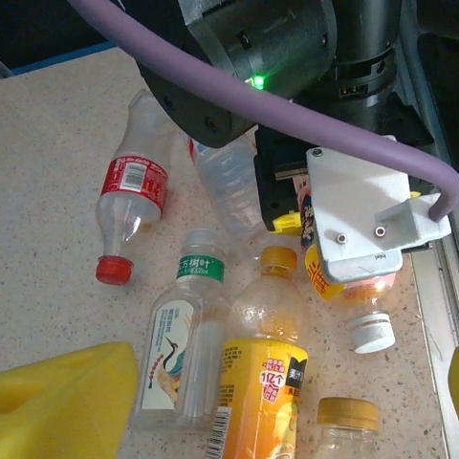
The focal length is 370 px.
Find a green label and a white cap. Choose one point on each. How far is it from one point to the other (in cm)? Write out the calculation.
Green label: at (193, 265), depth ≈ 31.0 cm
White cap: at (372, 334), depth ≈ 25.0 cm
Gap across the image ≈ 14.1 cm
Depth gap = 31.0 - 25.0 = 6.0 cm
Straight-line distance = √(gap across the image² + depth gap²) = √(14.1² + 6.0²) = 15.3 cm
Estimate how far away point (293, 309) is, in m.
0.29
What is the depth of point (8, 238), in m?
0.46
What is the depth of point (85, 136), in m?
0.53
